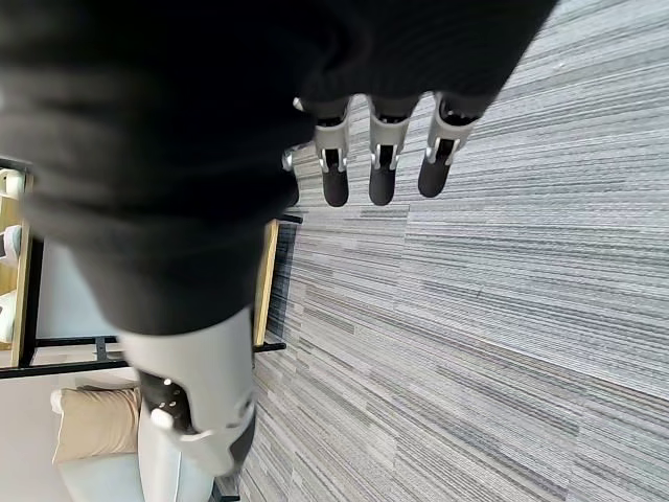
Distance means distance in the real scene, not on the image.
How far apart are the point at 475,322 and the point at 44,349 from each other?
1.29 m

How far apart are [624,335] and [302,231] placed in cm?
93.8

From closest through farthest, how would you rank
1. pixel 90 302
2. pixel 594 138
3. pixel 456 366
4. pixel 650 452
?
pixel 650 452
pixel 594 138
pixel 456 366
pixel 90 302

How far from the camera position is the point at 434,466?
734 mm

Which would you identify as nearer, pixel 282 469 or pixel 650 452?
pixel 650 452

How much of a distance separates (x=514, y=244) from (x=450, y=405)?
0.37 meters

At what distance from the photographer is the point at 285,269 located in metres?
1.31

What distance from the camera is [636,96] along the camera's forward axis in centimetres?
49.6

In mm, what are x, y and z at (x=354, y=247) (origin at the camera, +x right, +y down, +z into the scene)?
(106, -60, 995)

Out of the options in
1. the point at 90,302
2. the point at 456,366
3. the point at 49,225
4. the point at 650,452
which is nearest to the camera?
the point at 49,225

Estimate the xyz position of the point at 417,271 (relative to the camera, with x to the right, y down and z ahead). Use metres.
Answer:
(0.241, 0.011, 0.810)

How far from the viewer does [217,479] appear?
1609 mm

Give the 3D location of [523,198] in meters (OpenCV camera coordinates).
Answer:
(0.386, -0.131, 0.625)

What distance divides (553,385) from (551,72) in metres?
0.56

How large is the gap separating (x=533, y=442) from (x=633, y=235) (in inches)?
15.07

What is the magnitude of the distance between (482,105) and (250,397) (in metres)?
0.10

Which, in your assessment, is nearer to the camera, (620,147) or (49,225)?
(49,225)

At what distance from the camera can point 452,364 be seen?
0.72 meters

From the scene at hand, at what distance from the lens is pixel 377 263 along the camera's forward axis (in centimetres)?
91.5

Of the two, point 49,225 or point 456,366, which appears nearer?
point 49,225

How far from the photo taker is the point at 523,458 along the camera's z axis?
1.944 ft

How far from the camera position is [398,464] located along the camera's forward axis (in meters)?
0.81

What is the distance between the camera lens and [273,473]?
1.27 meters
